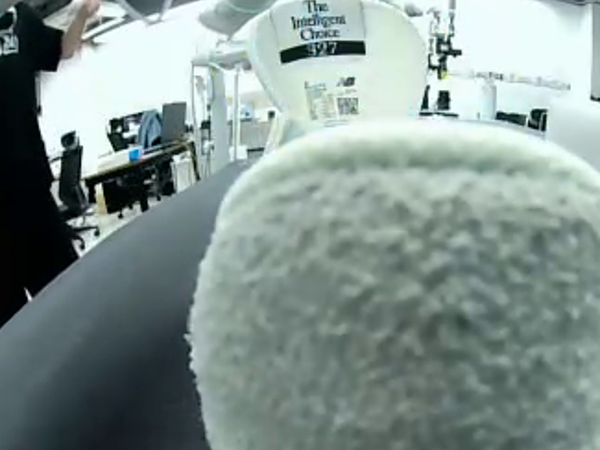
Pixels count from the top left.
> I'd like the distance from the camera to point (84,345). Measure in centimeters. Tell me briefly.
Approximately 23 centimeters.
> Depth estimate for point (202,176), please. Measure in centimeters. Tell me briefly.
Approximately 213 centimeters.
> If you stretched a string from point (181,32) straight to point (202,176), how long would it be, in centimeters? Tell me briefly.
Straight line: 328 centimeters.
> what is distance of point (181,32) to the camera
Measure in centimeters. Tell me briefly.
The depth is 434 centimeters.
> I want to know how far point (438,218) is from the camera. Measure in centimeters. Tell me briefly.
I'd estimate 4 centimeters.
